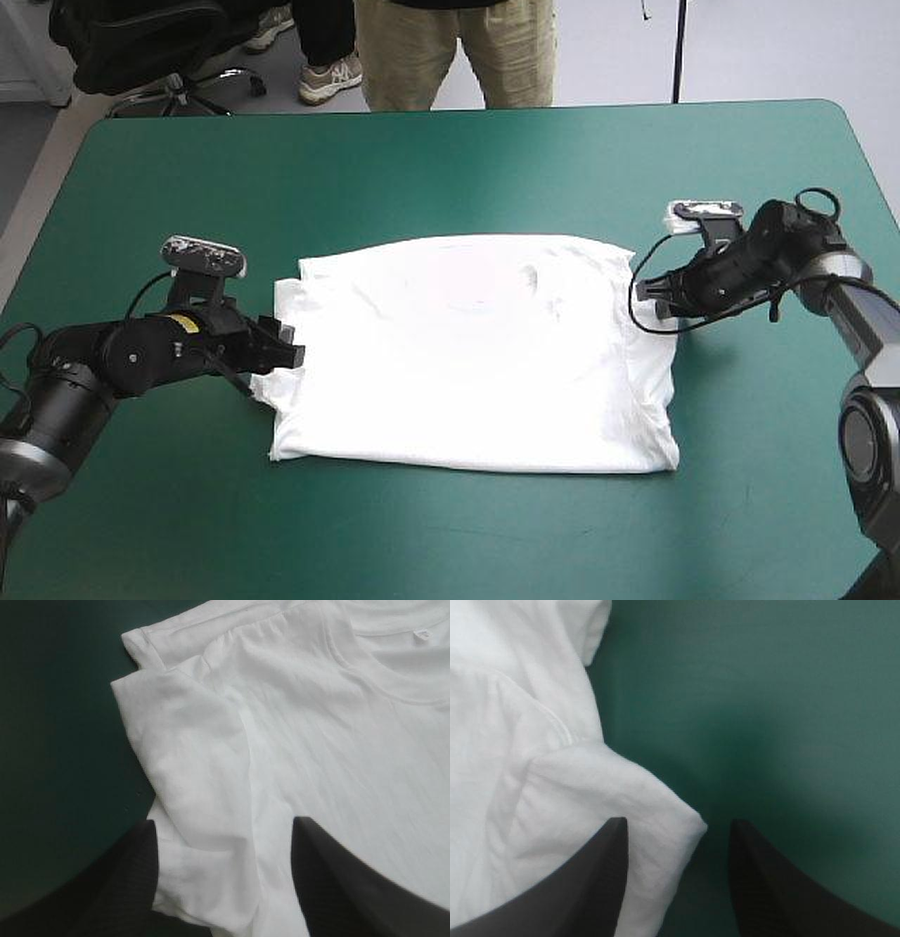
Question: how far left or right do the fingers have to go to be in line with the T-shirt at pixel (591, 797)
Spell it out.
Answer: Three centimetres left

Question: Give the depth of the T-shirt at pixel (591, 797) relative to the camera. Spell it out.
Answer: Thirteen centimetres

